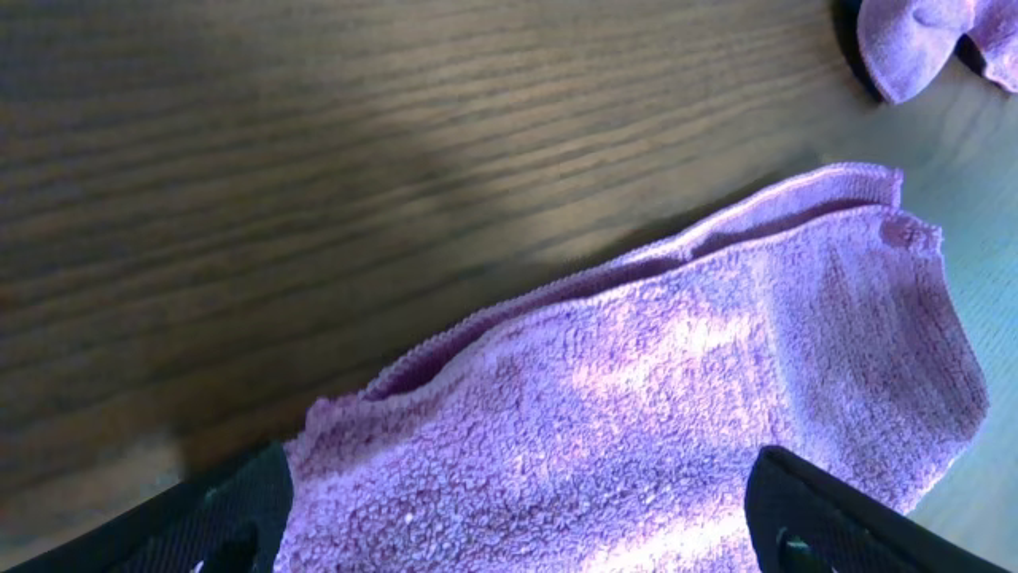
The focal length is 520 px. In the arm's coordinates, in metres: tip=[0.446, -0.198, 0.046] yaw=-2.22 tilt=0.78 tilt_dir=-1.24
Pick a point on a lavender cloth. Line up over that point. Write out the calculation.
Lavender cloth: pixel (543, 448)
Where the gripper would land: (417, 440)
Error right in the picture ≈ 0.038 m
Error up in the picture ≈ -0.004 m
Picture right, in the arm's axes = (cos(yaw), sin(yaw)) = (cos(-2.22), sin(-2.22)) = (-0.605, -0.797)
Picture up, in the arm's axes = (-sin(yaw), cos(yaw)) = (0.797, -0.605)
Move = error right · picture right + error up · picture up = 0.038 · (-0.605, -0.797) + (-0.004) · (0.797, -0.605) = (-0.026, -0.028) m
Target = tip + move = (0.446, -0.198) + (-0.026, -0.028) = (0.420, -0.226) m
Length of the move = √((-0.026)² + (-0.028)²) = 0.038 m
Lined up already (within 0.02 m)? 0.038 ≥ 0.02, so no
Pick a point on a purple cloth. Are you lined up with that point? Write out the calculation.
Purple cloth: pixel (913, 31)
Where the gripper would land: (417, 440)
Error right in the picture ≈ 0.236 m
Error up in the picture ≈ 0.188 m
Picture right, in the arm's axes = (cos(yaw), sin(yaw)) = (cos(-2.22), sin(-2.22)) = (-0.605, -0.797)
Picture up, in the arm's axes = (-sin(yaw), cos(yaw)) = (0.797, -0.605)
Move = error right · picture right + error up · picture up = 0.236 · (-0.605, -0.797) + 0.188 · (0.797, -0.605) = (0.007, -0.302) m
Target = tip + move = (0.446, -0.198) + (0.007, -0.302) = (0.453, -0.500) m
Length of the move = √(0.007² + (-0.302)²) = 0.302 m
Lined up (within 0.02 m)? 0.302 ≥ 0.02, so no
